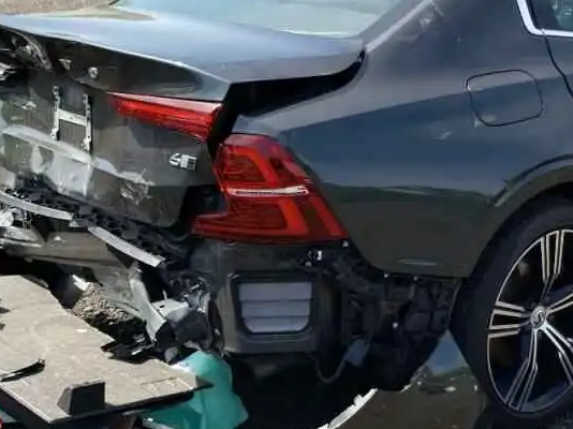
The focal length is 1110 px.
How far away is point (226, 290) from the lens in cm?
308

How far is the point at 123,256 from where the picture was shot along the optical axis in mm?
3351

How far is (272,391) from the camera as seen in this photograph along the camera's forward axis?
347cm

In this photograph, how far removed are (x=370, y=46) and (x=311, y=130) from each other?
16.5 inches

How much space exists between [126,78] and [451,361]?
47.2 inches

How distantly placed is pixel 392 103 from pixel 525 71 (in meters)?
0.57

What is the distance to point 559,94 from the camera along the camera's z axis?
3.53 metres

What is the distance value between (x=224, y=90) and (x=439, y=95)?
2.21ft

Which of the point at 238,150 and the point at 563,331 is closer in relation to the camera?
the point at 238,150

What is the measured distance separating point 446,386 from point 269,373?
51 cm

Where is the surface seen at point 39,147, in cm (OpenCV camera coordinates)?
(-77, -21, 360)

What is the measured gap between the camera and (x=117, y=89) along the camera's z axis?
319 centimetres

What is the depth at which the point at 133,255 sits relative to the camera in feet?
10.8

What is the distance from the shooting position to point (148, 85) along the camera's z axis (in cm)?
310

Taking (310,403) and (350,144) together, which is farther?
(310,403)

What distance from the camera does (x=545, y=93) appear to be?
3494mm

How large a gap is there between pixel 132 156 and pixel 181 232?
0.85ft

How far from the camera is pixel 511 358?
141 inches

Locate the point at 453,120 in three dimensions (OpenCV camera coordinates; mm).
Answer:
(490, -276, 3244)

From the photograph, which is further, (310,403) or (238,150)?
(310,403)

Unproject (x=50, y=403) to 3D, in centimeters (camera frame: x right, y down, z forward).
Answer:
(-63, 51, 306)
